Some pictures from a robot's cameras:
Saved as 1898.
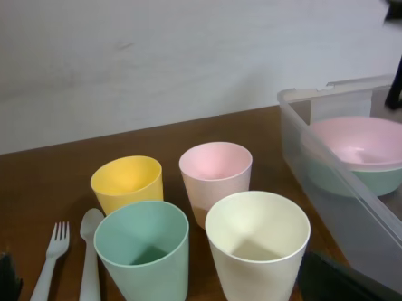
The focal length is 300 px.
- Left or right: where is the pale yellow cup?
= left
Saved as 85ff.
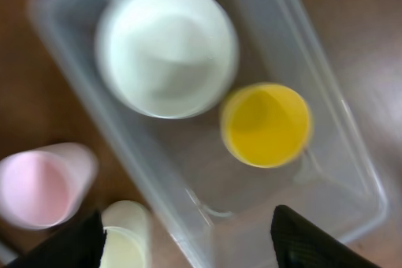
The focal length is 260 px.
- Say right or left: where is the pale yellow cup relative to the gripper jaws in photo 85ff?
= right
